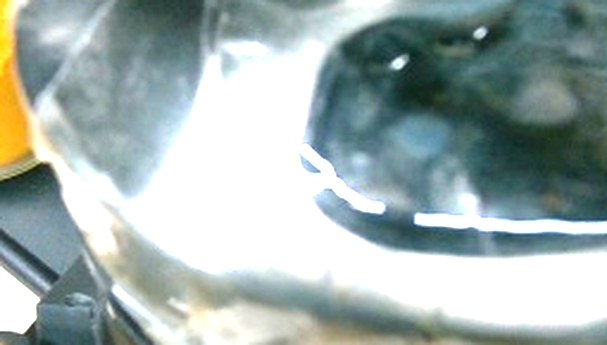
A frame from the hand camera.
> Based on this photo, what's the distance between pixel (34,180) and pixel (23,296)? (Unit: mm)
42
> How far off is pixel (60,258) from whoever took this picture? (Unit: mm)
163
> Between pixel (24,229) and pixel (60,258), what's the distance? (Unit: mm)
18
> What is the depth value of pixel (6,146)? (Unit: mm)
161
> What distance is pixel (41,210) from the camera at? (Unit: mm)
172
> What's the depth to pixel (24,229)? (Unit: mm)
168
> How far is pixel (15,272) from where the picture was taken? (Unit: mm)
159
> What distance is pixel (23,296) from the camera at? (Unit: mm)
162
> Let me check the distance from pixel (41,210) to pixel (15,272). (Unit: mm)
23
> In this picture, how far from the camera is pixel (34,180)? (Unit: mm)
179
